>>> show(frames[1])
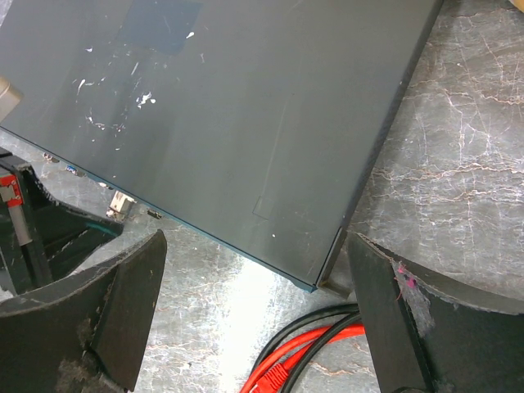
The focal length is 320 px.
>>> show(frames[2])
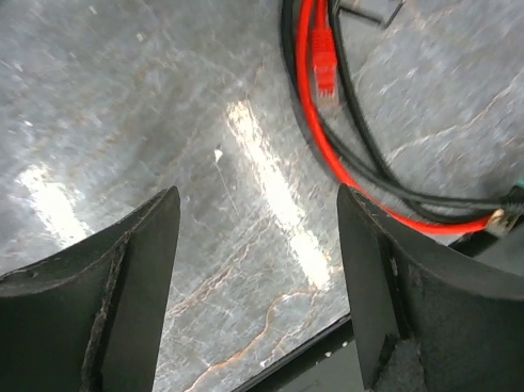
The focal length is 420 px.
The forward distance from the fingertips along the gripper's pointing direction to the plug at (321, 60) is 0.10 m.
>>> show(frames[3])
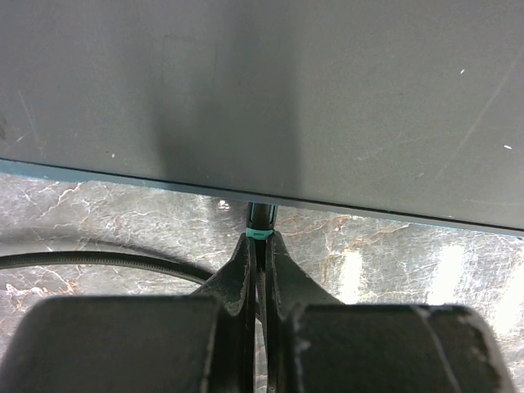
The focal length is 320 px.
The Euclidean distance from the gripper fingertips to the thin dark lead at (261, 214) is 0.02 m.
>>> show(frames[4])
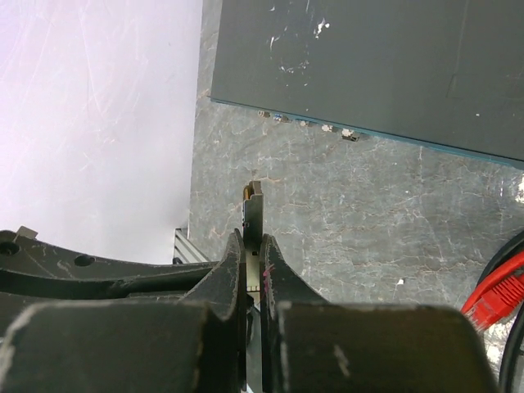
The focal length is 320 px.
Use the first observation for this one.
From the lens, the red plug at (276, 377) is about 0.23 m away.
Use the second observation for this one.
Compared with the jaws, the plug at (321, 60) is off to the right.
